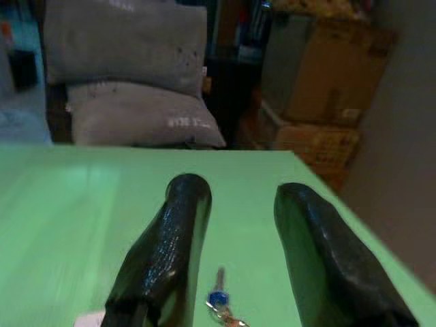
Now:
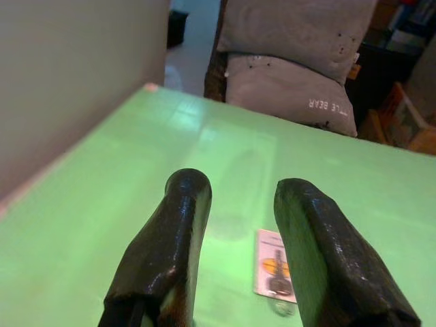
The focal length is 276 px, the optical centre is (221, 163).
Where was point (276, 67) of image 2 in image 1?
[123, 92]
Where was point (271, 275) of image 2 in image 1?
out of view
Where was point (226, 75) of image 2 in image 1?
[68, 110]
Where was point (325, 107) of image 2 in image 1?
[187, 123]
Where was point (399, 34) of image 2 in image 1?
[243, 48]
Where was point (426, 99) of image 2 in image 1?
[275, 99]
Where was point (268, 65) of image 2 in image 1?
[114, 91]
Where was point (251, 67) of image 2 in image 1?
[94, 96]
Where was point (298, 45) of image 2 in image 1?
[142, 65]
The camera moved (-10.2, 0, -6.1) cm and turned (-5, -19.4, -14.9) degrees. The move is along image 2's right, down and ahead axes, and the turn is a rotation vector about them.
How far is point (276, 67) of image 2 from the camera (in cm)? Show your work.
In image 1: (123, 92)
Lens distortion: small
With the camera's turn undone = (123, 92) rotated by (5, 19.4, 14.9) degrees = (242, 59)
Shift in x = 242 - 276 = -34 px
Pixels from centre = 242 - 221 = 21 px
Depth = (focal length * move right - pixels from centre * move ahead) / shift = (276 * (-10.2) - 21 * (-6.1)) / (-34) = (-2815.2 - (-128.1)) / (-34) = -2687.1 / (-34) = 79.0 cm
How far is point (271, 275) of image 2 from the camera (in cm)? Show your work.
In image 1: out of view, so can't triangulate
Depth ~ 28.1 cm
